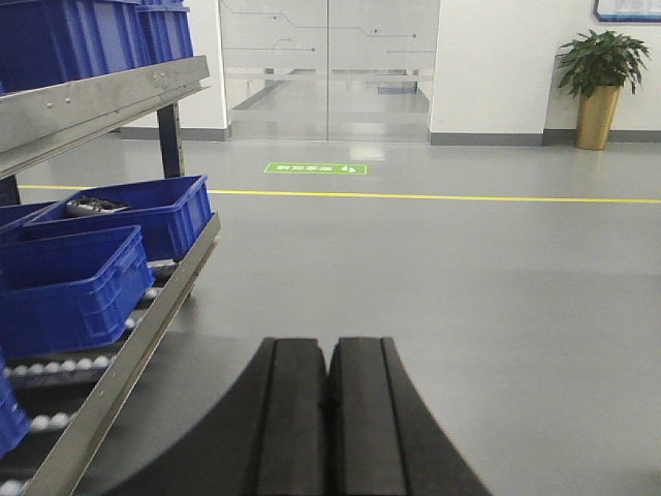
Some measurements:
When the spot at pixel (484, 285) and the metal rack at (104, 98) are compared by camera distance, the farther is the spot at pixel (484, 285).
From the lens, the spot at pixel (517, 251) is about 7.9 ft away.
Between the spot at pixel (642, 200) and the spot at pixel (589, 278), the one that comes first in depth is the spot at pixel (589, 278).
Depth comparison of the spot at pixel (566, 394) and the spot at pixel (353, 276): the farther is the spot at pixel (353, 276).
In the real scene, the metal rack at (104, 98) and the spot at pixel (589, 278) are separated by 6.6 ft, point to point.
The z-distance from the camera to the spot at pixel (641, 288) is 6.8 ft.
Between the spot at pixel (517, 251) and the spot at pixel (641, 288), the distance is 1.7 ft.
